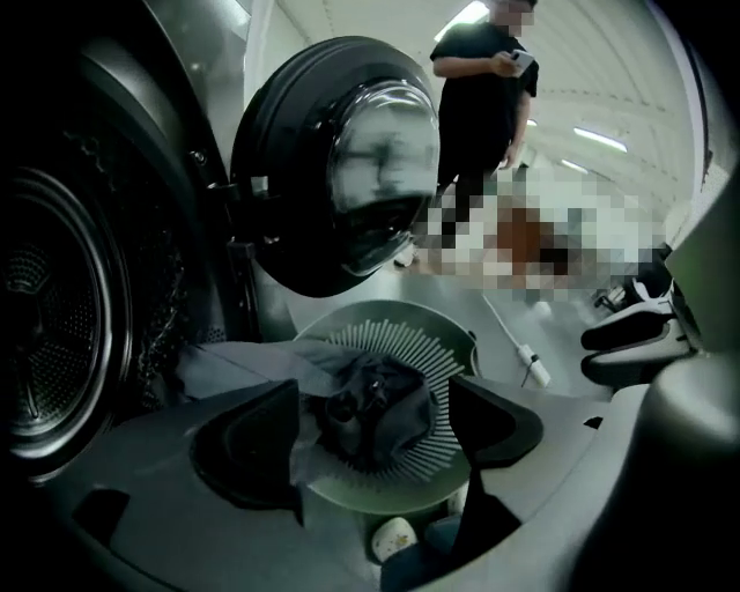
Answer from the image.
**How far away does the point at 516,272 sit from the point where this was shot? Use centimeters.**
About 92.6 centimeters.

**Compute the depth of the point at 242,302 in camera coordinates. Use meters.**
About 0.211 meters.

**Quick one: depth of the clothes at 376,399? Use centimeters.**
About 33.1 centimeters.

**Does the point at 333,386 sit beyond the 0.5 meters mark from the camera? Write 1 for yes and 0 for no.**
0

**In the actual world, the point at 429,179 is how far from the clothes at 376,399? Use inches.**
About 18.8 inches.

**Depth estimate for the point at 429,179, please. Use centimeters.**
About 32.9 centimeters.

